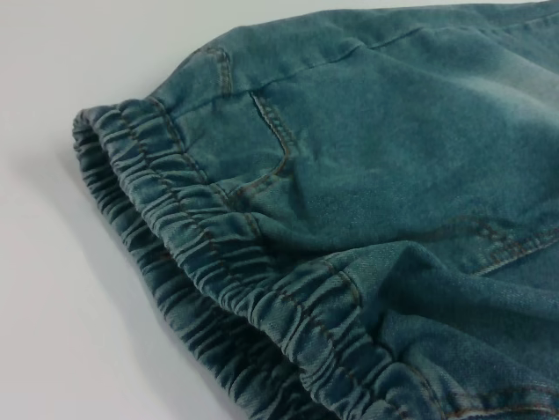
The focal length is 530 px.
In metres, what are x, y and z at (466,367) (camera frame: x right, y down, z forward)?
(0.077, 0.065, 0.223)

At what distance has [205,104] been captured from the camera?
0.298 meters

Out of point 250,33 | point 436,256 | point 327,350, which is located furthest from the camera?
point 250,33

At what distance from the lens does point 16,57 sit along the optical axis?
317mm

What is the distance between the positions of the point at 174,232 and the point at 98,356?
5.8 cm

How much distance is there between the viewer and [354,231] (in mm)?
267

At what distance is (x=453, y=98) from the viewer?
1.150 feet

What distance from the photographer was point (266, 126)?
12.19 inches

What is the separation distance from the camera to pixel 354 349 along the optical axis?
209 mm

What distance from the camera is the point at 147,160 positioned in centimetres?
25.8

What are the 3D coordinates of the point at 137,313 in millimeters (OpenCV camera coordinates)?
(-61, 44, 229)

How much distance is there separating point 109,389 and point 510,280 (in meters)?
0.196

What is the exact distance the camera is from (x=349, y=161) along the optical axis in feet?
0.990

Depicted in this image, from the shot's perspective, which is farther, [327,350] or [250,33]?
[250,33]

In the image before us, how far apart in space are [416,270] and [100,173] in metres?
0.158

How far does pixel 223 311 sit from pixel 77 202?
3.69 inches

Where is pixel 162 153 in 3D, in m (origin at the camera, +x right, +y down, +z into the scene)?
(-0.058, -0.028, 0.264)

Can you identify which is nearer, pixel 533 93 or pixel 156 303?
pixel 156 303

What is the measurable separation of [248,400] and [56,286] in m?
0.095

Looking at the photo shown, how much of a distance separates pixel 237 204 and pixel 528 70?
27.1 centimetres

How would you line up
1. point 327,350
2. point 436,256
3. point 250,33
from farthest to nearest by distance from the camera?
point 250,33 > point 436,256 > point 327,350

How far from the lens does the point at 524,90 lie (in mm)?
387

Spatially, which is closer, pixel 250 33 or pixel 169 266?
pixel 169 266
